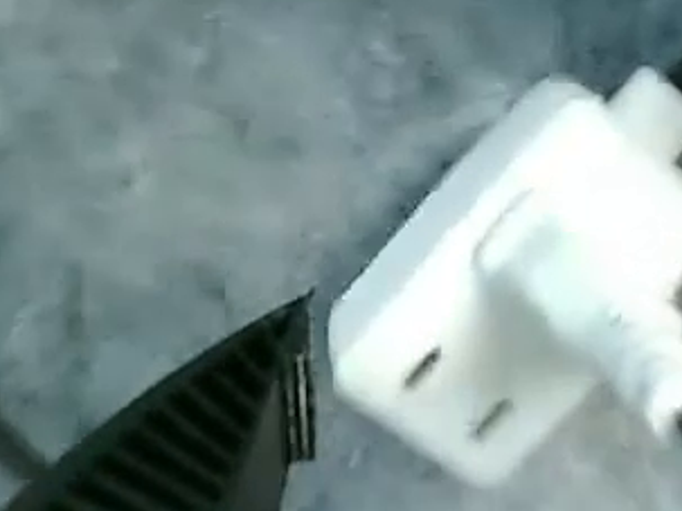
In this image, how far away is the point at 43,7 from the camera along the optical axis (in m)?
0.179

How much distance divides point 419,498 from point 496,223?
73mm

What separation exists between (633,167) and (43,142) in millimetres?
110

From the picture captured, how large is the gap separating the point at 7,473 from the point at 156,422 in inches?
5.44

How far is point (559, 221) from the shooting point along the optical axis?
136mm

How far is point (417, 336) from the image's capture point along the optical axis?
0.148 metres

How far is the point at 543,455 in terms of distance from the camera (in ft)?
0.588

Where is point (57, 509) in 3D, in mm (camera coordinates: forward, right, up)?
(96, -26, -23)

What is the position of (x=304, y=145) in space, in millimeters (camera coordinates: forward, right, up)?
(170, -6, 19)

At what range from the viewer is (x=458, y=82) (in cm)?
15.6

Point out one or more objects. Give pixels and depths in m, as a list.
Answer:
- white two-slot block [482,262]: 0.141 m

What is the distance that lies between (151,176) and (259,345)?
0.067 metres

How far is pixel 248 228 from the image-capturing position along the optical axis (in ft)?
0.595

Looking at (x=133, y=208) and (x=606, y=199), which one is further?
(x=133, y=208)

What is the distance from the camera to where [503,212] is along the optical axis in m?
0.140

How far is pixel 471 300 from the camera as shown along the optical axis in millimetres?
145
